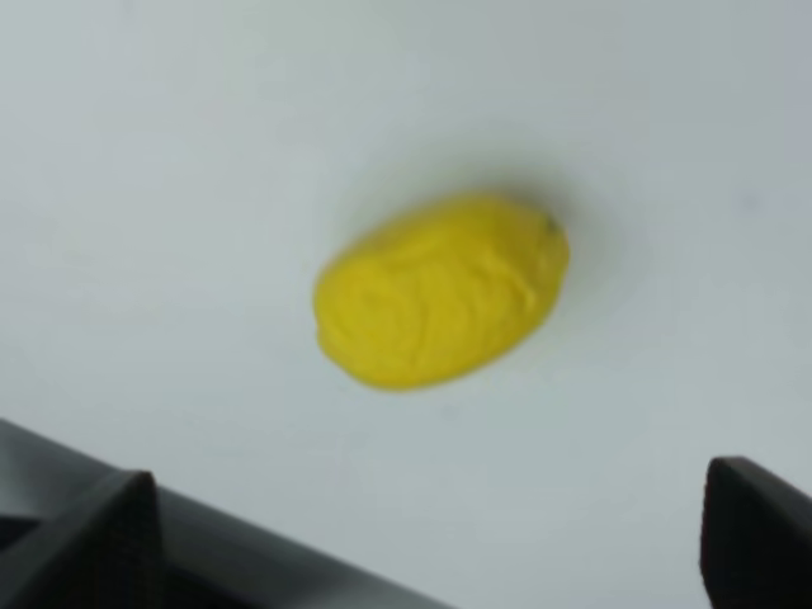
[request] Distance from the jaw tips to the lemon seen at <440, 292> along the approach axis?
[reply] Approximately 10.1 centimeters.
